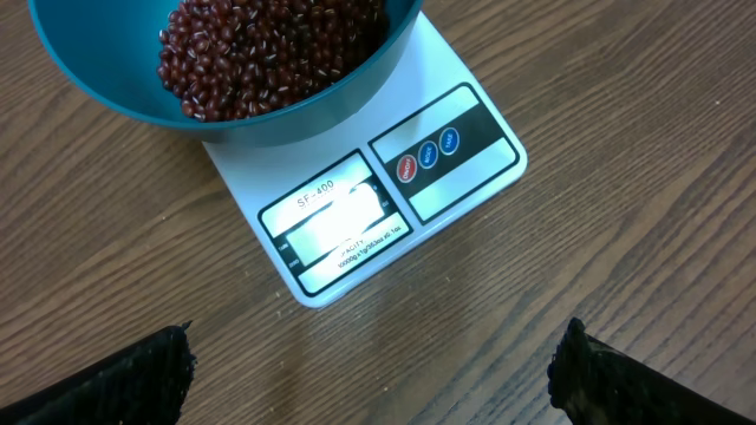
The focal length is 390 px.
the bowl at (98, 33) L/R of the gripper: left
the scale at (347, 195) L/R of the gripper: left
the scale depth along approach from fingertips (centimetres): 12.4
Image vertical correction to aim the fingers at the bowl: up
the bowl along-axis offset from fingertips (centimetres): 12.2
